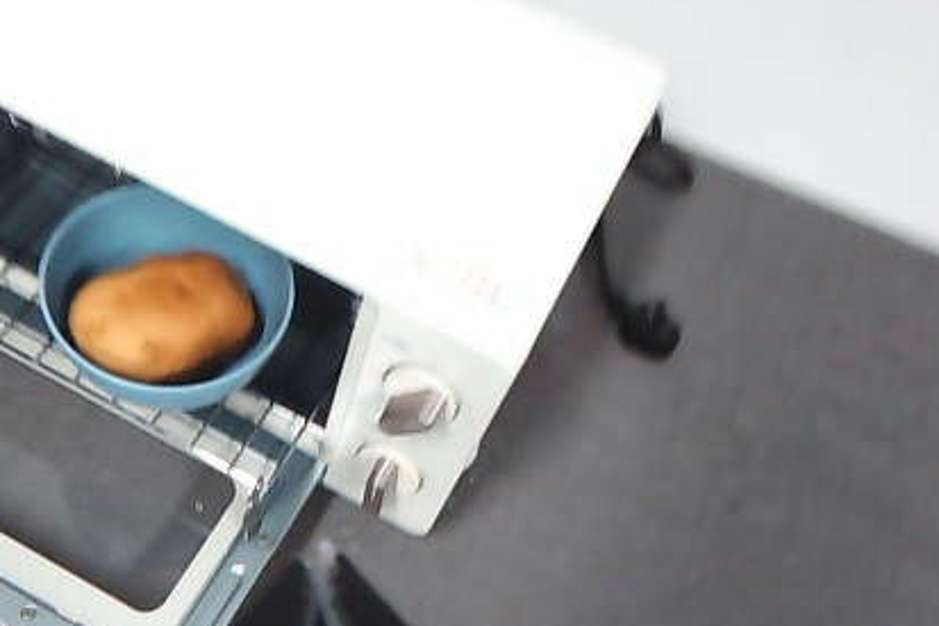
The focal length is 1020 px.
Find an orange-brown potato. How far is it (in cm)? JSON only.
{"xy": [160, 315], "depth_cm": 47.0}
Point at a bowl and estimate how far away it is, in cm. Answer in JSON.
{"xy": [73, 276], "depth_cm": 50.5}
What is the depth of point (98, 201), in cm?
50.0
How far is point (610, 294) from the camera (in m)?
0.688
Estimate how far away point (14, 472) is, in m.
0.573
